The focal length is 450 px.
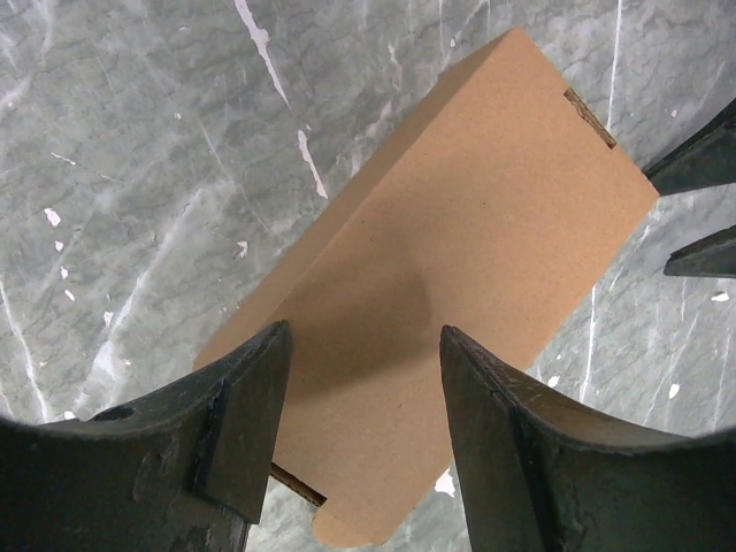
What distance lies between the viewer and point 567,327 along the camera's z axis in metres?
0.263

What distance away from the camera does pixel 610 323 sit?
0.895 ft

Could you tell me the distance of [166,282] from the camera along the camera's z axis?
18.7 cm

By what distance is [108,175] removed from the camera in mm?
173

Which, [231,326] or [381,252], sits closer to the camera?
[381,252]

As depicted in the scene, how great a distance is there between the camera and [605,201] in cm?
17.8

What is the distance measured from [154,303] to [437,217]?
0.121 meters

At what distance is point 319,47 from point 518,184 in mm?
101

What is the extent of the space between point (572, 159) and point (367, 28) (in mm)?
103

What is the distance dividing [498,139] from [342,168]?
0.070 m

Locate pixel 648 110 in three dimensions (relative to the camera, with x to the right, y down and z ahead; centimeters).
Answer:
(15.9, -9.5, 25.2)

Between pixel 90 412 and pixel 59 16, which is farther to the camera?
pixel 90 412

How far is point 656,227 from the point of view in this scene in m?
0.271

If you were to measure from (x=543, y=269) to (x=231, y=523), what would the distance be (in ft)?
0.452

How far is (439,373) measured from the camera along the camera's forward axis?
6.69 inches

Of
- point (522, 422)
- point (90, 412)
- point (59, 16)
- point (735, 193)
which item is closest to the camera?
point (522, 422)

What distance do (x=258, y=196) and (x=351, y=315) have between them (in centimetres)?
7.1

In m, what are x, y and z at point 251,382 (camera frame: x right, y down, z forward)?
(-0.027, 0.024, 0.106)

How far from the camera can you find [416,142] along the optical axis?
0.159m

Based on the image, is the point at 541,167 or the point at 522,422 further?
the point at 541,167

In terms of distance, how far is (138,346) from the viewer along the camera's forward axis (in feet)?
0.616

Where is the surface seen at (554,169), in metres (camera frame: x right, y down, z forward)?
(0.072, -0.042, 0.172)

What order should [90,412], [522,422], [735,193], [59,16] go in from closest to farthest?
[522,422], [59,16], [90,412], [735,193]
